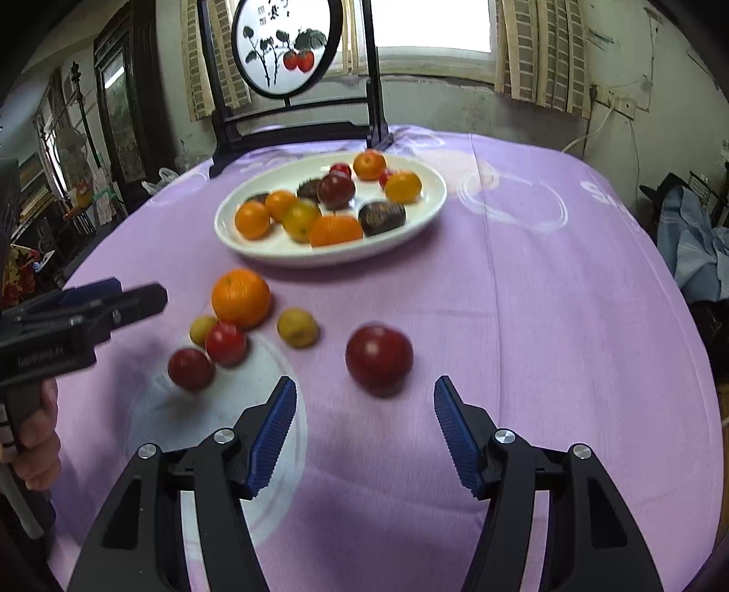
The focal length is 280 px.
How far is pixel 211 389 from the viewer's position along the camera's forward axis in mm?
170

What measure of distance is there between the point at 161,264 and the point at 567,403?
42.6cm

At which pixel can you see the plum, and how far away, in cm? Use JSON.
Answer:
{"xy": [379, 358], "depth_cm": 14.5}

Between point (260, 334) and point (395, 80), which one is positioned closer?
point (260, 334)

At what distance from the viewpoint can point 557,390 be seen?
14.6 centimetres

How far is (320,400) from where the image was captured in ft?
0.533

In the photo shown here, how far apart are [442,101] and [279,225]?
0.929 m

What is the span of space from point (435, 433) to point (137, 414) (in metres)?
0.219

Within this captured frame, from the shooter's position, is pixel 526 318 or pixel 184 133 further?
pixel 184 133

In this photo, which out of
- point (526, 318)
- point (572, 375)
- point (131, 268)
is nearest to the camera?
point (572, 375)

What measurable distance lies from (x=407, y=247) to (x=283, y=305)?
0.122 metres

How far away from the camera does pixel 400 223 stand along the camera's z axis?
0.785ft

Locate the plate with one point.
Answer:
(237, 237)

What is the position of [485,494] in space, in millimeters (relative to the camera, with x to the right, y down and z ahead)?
(33, 51, 60)

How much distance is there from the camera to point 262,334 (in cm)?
19.9

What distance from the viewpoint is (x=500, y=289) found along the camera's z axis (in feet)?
0.681

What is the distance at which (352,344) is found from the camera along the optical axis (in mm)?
154

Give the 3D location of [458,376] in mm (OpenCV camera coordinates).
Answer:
(58, 41, 165)

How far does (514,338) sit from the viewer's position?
17.7 cm
